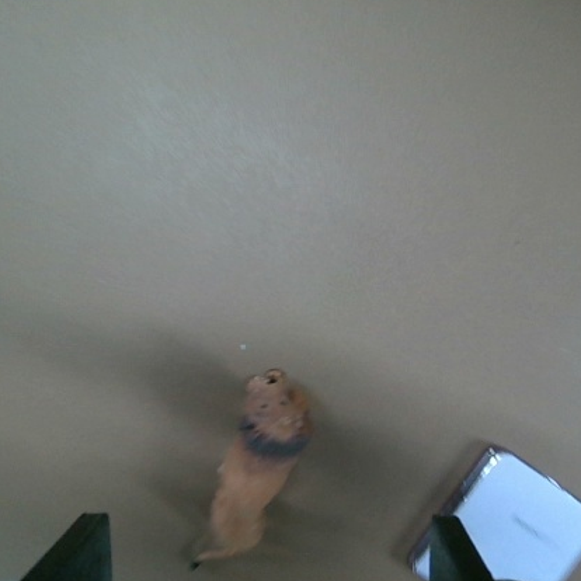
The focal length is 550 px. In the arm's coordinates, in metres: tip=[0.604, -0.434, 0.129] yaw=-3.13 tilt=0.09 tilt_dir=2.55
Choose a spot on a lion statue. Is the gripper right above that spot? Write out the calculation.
Lion statue: pixel (260, 463)
Going straight down, the gripper lands at: (269, 431)
Error right in the picture ≈ -0.004 m
Error up in the picture ≈ -0.016 m
Picture right, in the arm's axes = (cos(yaw), sin(yaw)) = (cos(-3.13), sin(-3.13)) = (-1.000, -0.012)
Picture up, in the arm's axes = (-sin(yaw), cos(yaw)) = (0.012, -1.000)
Move = error right × picture right + error up × picture up = -0.004 × (-1.000, -0.012) + (-0.016) × (0.012, -1.000) = (0.004, 0.016) m
Goal = tip + move = (0.604, -0.434) + (0.004, 0.016) = (0.608, -0.418) m
Distance to move = √(0.004² + 0.016²) = 0.016 m
Lined up (within 0.02 m)? 0.016 < 0.02, so yes
